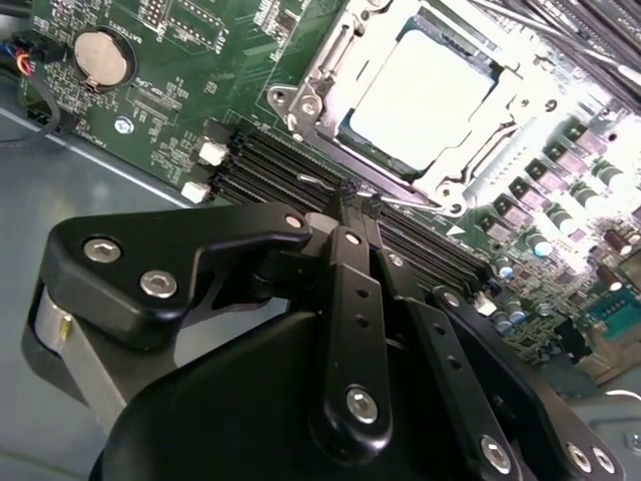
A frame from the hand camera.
- Find how much deeper point (x=106, y=141) is than the cpu cover seen at (x=331, y=70) in this image. Measure in centimeters.
= 2.7
- Find how much deeper point (x=74, y=34) is than point (x=303, y=321) in this image. Measure in centimeters.
= 6.8
- Find how much deeper point (x=209, y=136) is than point (x=501, y=403) in this image. Measure in centimeters.
= 6.3
- Find how much deeper point (x=460, y=315) is than point (x=117, y=268) in this image. Measure in centimeters.
= 4.2
- In the actual world, the cpu cover seen at (x=331, y=70) is how far from point (x=209, y=136), in centimeters?
= 5.3
- How far is point (x=501, y=403) from point (x=74, y=34), in centimeters?
= 19.2
- How long would a straight line from point (x=106, y=141) to point (x=117, y=268) be, in centimeters?
= 13.1
